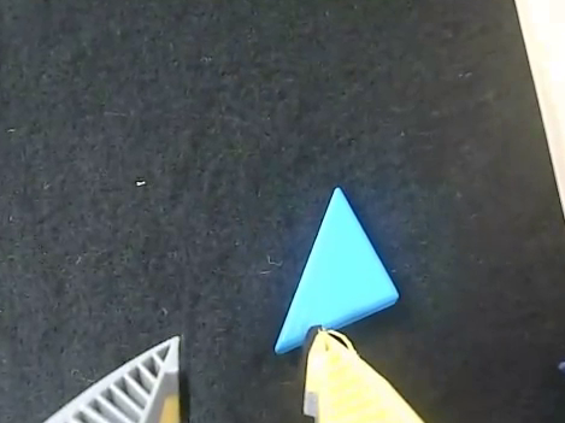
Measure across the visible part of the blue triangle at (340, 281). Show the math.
True span ~ 2.4 cm
Edges: (304, 268), (394, 302)
Span in pixels = sqrt((394 - 304)**2 + (302 - 268)**2) = 96 px
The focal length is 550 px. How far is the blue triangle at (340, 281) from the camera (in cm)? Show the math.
Distance = focal length * true span / span in pixels = 550 * 2.4 / 96 = 13.8 cm
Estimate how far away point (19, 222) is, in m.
0.18
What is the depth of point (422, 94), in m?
0.15
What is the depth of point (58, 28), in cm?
19.1
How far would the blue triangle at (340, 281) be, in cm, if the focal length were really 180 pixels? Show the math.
Distance = focal length * true span / span in pixels = 180 * 2.4 / 96 = 4.5 cm
